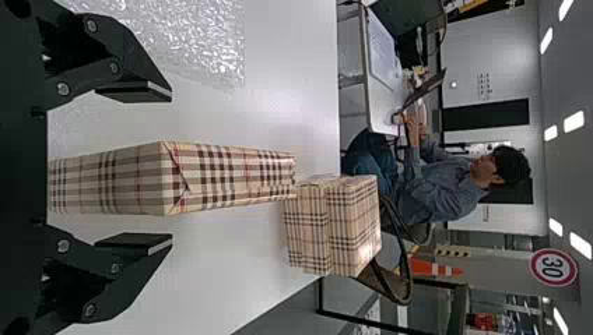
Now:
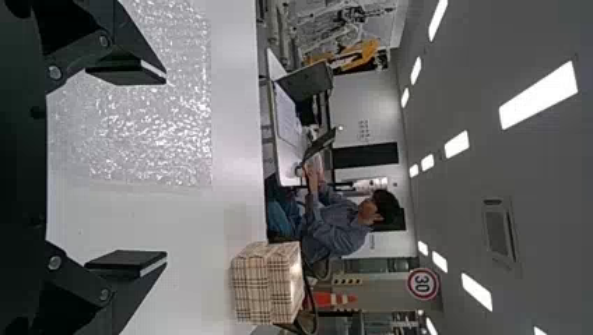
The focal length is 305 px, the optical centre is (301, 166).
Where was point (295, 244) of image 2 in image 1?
[370, 178]
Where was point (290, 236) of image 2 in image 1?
[385, 194]
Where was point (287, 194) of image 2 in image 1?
[382, 145]
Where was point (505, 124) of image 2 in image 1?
out of view
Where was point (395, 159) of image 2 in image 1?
[524, 120]
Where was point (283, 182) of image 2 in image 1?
[375, 127]
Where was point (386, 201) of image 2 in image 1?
[511, 159]
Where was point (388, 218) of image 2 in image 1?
[510, 180]
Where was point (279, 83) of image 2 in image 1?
[372, 8]
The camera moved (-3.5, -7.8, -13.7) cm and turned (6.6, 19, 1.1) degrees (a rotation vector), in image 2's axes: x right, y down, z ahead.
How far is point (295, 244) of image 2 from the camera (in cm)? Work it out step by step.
Same point in image 1: (370, 178)
Lens distortion: small
With the camera's turn undone = (370, 178) rotated by (-6.6, -19, -1.1) degrees = (268, 213)
Parallax in y = 213 - 244 = -31 px
Pixels from centre = 213 - 166 = 47 px
Depth = (focal length × move down - pixels from centre × move ahead) / parallax = (305 × (-7.8) - 47 × (-13.7)) / (-31) = (-2379 - (-643.9)) / (-31) = -1735.1 / (-31) = 56.0 cm
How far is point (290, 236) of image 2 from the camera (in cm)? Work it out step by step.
Same point in image 1: (385, 194)
Lens distortion: small
With the camera's turn undone = (385, 194) rotated by (-6.6, -19, -1.1) degrees = (283, 228)
Parallax in y = 228 - 236 = -8 px, too small to triangulate
Depth ≈ 191.9 cm
